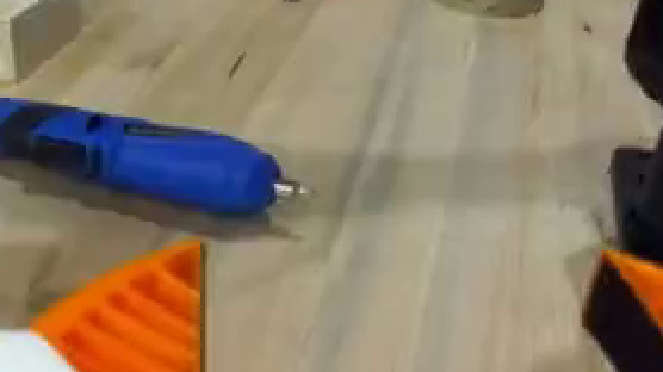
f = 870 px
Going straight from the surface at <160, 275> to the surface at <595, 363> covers 313 mm.
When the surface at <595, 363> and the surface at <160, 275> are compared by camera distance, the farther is the surface at <595, 363>.
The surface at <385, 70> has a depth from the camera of 710 mm.
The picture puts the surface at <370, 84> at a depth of 685 mm.
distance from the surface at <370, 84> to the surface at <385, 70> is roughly 31 mm
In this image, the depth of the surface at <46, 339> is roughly 152 mm.
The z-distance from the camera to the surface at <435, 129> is 627 mm.
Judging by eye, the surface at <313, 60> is 718 mm from the camera.
